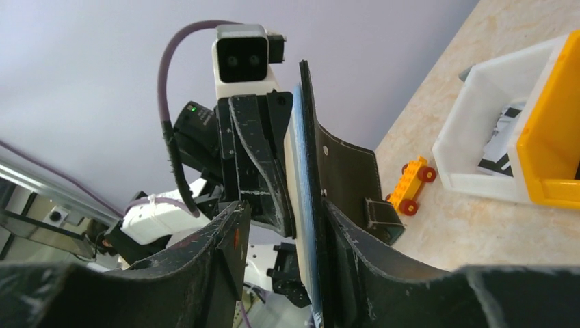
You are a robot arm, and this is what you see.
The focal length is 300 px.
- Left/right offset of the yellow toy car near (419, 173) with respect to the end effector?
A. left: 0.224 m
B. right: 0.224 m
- B.
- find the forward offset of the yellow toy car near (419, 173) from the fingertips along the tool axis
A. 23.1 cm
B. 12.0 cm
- A.
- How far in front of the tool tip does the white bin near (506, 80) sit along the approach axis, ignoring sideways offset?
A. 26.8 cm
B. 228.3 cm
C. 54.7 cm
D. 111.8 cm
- A.
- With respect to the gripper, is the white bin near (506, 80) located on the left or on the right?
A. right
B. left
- A.
